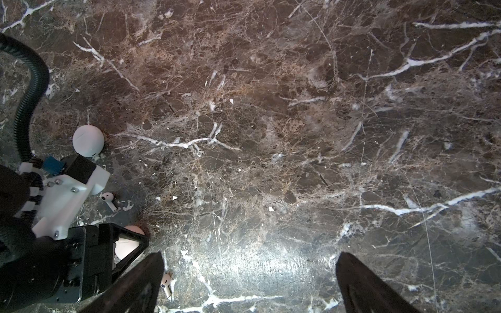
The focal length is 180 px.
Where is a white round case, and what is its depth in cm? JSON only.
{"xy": [88, 141], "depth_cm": 28.3}
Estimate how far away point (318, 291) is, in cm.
22.9
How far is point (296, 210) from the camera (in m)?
0.238
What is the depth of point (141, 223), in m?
0.282
